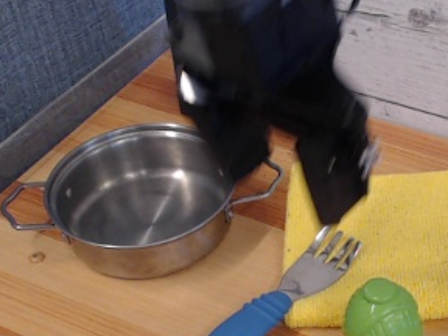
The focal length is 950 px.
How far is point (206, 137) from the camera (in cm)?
39.8
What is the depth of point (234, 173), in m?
0.416
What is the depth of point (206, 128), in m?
0.391
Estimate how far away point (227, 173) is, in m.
0.413
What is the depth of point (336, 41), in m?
0.367
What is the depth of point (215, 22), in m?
0.335
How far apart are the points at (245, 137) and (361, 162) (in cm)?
8.1
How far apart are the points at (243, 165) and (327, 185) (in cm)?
7.3
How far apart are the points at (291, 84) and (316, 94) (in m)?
0.012
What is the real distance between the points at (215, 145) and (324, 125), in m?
0.069
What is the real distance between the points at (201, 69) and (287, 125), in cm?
4.1
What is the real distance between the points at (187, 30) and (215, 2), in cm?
7.5
